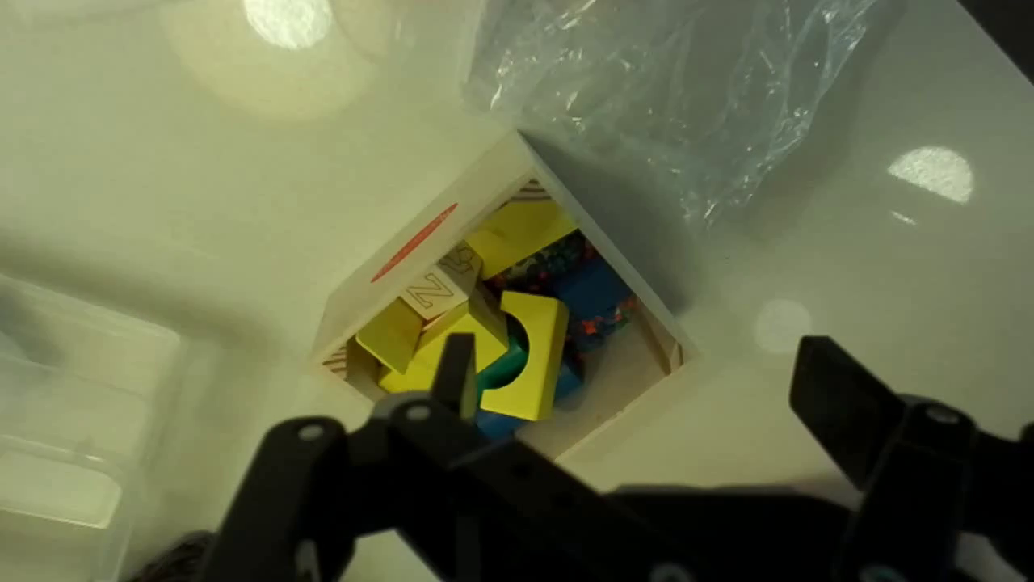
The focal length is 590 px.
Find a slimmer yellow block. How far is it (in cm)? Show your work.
Pixel: (522, 401)
Edges: (514, 416), (538, 296)
Size in pixels = √((538 − 514)² + (416 − 296)²) = 122 px
Actual size ≈ 6.0 cm
Depth = focal length × actual size / size in pixels = 590 × 6.0 / 122 = 29.0 cm
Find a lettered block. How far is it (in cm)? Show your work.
Pixel: (439, 289)
Edges: (415, 310), (480, 258)
Size in pixels = √((480 − 415)² + (310 − 258)²) = 83 px
Actual size ≈ 4.0 cm
Depth = focal length × actual size / size in pixels = 590 × 4.0 / 83 = 28.4 cm
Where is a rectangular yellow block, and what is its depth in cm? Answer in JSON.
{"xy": [529, 223], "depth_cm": 28.1}
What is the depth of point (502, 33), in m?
0.26
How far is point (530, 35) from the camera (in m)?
0.27
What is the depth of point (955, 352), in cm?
39.1
